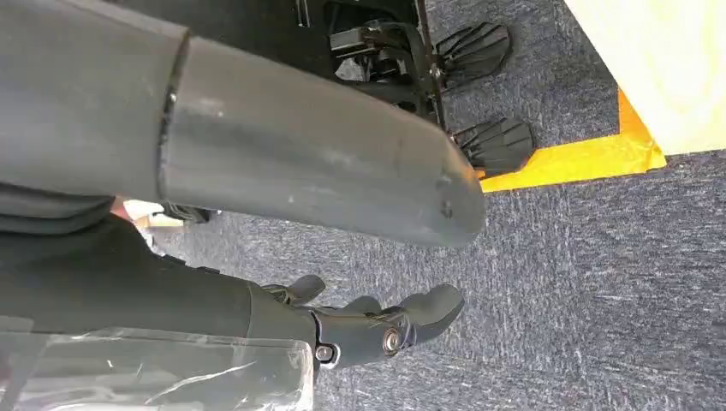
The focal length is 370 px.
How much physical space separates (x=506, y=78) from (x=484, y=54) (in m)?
0.066

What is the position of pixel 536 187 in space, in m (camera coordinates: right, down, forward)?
(0.313, -0.037, 0.670)

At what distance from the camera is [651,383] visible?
0.566 metres

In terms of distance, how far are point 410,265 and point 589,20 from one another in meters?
0.718

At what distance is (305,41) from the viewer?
298 millimetres

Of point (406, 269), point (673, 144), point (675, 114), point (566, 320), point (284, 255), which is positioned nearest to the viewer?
point (675, 114)

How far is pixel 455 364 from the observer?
78.7cm

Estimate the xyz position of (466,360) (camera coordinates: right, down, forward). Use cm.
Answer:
(21.4, 31.8, 77.1)

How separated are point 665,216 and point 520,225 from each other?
0.704 feet

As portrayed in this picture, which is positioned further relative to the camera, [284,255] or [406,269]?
[284,255]

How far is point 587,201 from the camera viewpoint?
615mm

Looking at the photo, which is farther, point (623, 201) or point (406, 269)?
point (406, 269)

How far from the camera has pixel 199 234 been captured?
5.066ft

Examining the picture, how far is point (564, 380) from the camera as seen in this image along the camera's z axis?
64.6 centimetres

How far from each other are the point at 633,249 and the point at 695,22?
50.2 centimetres

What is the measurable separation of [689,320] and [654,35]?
54.0 centimetres

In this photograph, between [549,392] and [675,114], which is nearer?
[675,114]

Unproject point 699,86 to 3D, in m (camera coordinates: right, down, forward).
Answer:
(0.240, -0.087, 0.262)

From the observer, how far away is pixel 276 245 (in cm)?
118.6

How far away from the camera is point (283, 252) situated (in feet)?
3.803

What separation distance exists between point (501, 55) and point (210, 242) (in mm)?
1251

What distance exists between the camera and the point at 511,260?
2.302ft

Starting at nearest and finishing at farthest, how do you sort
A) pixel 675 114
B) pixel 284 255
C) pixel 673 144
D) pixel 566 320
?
1. pixel 675 114
2. pixel 673 144
3. pixel 566 320
4. pixel 284 255
